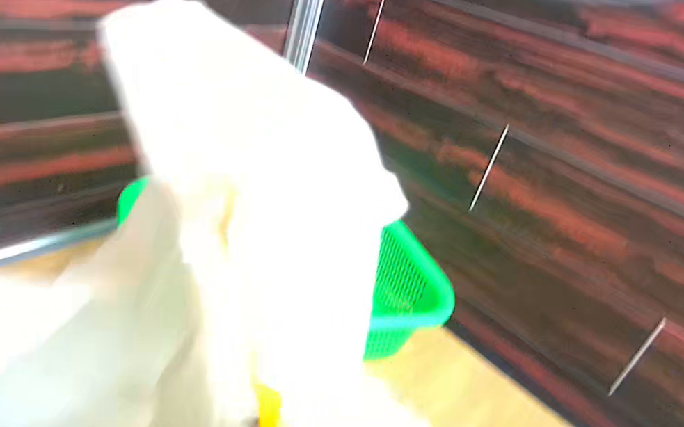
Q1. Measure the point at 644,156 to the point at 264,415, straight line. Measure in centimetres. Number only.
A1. 56.8

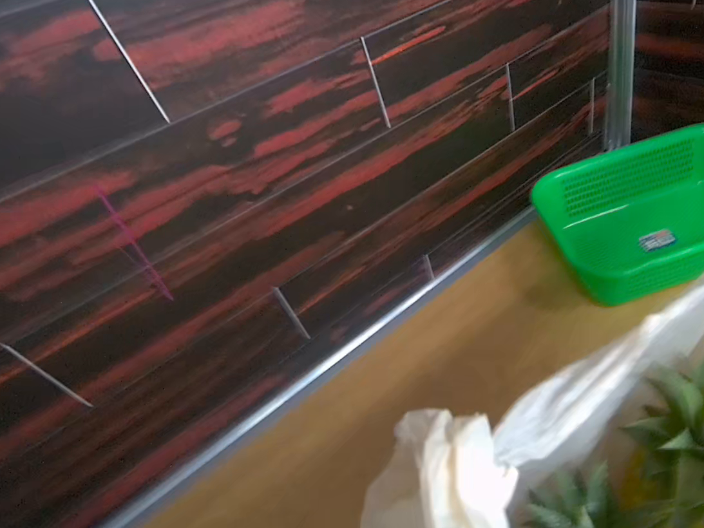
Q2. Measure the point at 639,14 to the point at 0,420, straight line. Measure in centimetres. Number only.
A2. 103.0

